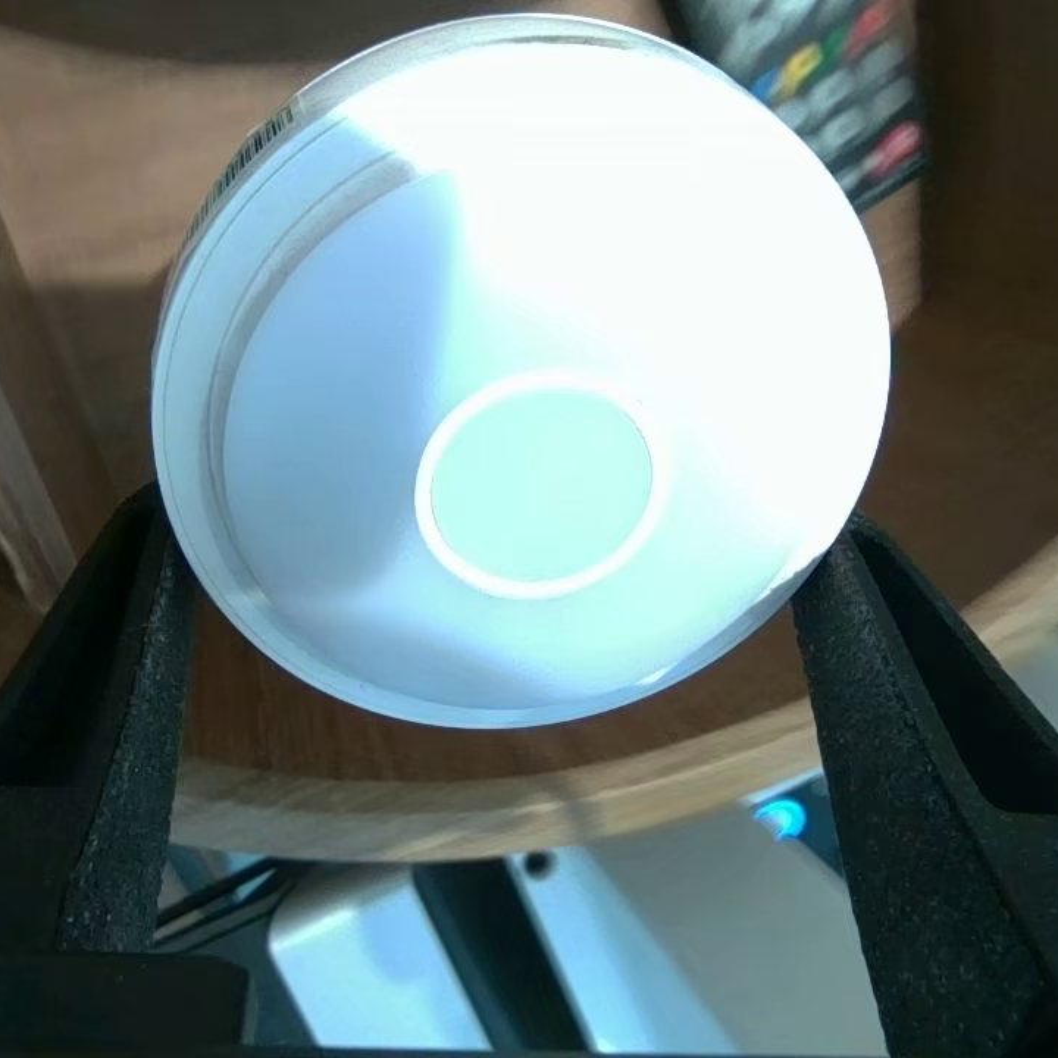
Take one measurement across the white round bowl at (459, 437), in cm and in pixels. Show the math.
Physical size ≈ 7.5 cm
Edges: (268, 656), (755, 100)
Apparent size = √((755 - 268)² + (656 - 100)²) = 739 px
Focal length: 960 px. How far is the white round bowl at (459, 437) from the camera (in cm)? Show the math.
Depth = focal length · physical size / apparent size = 960 · 7.5 / 739 = 9.7 cm
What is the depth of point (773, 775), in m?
0.198
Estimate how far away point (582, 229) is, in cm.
8.7
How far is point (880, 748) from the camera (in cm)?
9.2
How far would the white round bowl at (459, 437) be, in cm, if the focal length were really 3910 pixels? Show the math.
Depth = focal length · physical size / apparent size = 3910 · 7.5 / 739 = 39.7 cm
